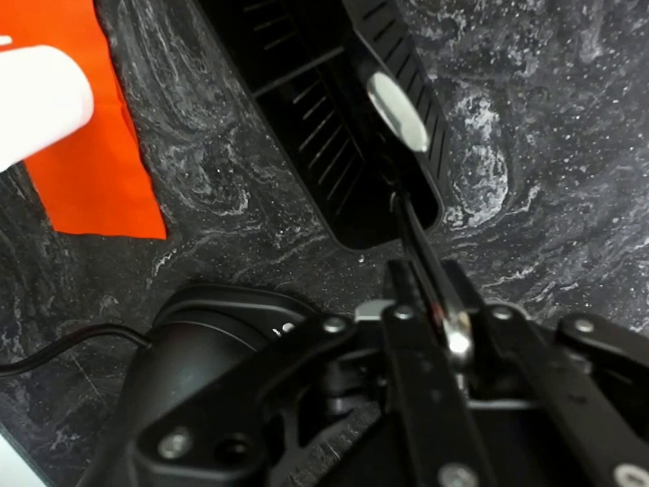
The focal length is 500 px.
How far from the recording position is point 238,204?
0.40 m

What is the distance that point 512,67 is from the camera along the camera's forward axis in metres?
0.29

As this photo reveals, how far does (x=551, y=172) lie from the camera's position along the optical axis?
1.034 feet

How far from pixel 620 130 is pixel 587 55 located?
5.0 cm

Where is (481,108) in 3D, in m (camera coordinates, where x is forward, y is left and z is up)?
(0.308, -0.098, 0.084)

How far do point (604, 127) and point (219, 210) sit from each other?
0.930 feet

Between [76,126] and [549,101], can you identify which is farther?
[76,126]

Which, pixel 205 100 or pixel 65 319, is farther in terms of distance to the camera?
pixel 65 319

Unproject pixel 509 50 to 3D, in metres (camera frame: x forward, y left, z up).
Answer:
(0.287, -0.108, 0.113)

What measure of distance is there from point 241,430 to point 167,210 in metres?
0.36

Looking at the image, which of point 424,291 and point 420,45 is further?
point 420,45

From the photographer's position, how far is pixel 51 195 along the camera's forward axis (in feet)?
1.50

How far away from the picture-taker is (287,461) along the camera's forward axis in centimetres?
10.3

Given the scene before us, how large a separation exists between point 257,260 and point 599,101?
0.910 feet

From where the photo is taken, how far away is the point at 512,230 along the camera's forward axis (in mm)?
344

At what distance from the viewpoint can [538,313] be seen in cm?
37.2

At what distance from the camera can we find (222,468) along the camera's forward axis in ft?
0.28
